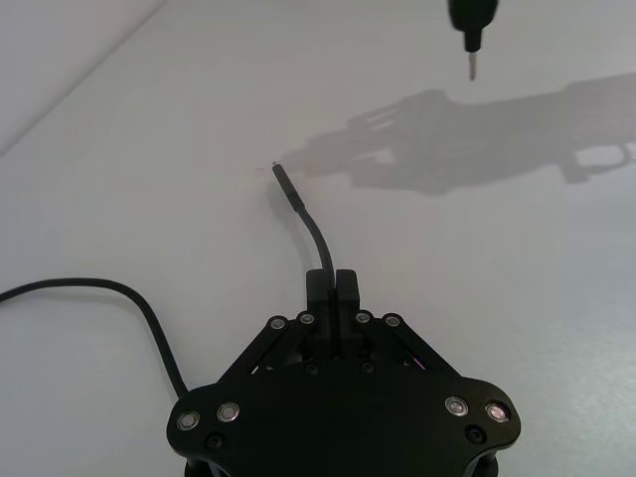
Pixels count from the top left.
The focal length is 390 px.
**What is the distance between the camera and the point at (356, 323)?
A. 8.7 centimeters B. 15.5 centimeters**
B.

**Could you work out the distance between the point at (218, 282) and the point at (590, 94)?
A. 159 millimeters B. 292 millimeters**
B.

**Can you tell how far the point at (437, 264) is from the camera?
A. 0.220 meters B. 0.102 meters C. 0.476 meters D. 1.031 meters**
A.

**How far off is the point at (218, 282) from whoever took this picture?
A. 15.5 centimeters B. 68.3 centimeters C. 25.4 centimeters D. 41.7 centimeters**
C.

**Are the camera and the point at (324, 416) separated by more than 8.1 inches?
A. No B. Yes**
A.

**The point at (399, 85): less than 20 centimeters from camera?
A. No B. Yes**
A.

